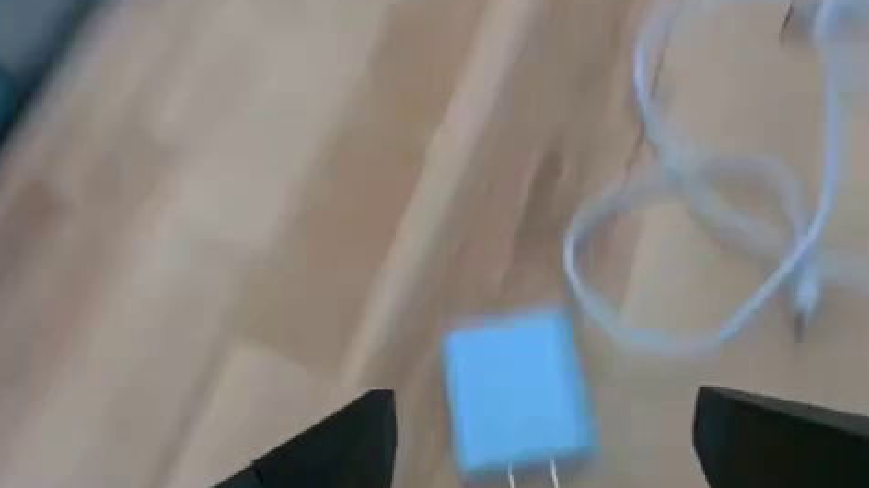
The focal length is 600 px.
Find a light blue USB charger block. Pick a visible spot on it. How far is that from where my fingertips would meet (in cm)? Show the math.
Where the fingertips would meet: at (547, 410), depth ≈ 10.9 cm
Light blue USB charger block: at (523, 428), depth ≈ 18.8 cm
Ahead = object depth − fingertip depth = 18.8 − 10.9 = 7.9 cm
Right of the fingertips ≈ 0.0 cm
Down from the fingertips ≈ 1.9 cm
Straight-line distance = √(ahead² + right² + down²) = √(7.9² + 0.0² + 1.9²) = 8.1 cm
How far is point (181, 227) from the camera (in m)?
0.24
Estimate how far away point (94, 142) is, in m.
0.26
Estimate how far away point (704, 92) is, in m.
0.24
